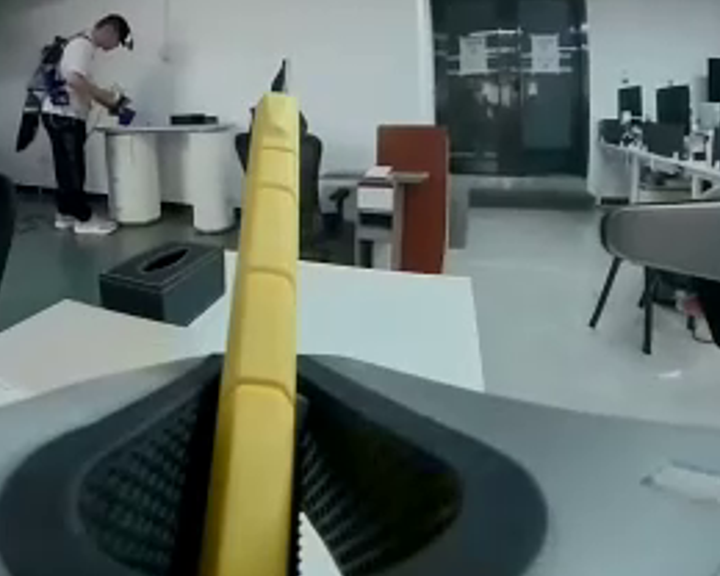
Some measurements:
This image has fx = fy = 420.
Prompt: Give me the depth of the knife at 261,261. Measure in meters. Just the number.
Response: 0.10

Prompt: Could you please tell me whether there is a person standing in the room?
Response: Yes, there is.

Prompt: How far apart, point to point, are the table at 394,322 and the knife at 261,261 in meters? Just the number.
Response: 0.63

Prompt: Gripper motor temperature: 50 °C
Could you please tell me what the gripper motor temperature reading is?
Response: The gripper motor temperature is 50 °C.

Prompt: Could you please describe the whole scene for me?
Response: A long yellow object with a dark pointed tip rises between the dark, textured pads of a gripper, with a white table and a dark tissue box just beyond it. Behind that is an office with white walls, a reddish-brown panel, dark glass doors and desks with monitors. A person in a cap and a white top stands at a table on the left.

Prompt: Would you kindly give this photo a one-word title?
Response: Office

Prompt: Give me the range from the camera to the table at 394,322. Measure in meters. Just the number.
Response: 0.72

